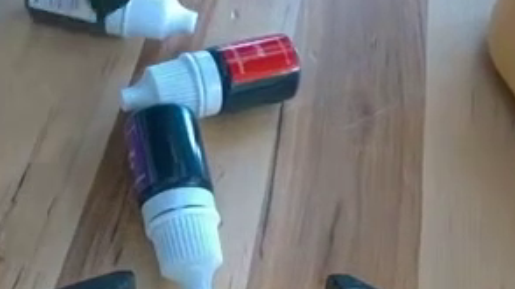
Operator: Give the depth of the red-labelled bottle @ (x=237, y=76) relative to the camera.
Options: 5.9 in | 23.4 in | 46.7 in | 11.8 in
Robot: 5.9 in
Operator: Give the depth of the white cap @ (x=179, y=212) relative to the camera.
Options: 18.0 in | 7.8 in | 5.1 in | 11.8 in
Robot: 5.1 in
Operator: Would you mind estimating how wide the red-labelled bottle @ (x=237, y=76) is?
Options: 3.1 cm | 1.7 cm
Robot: 1.7 cm
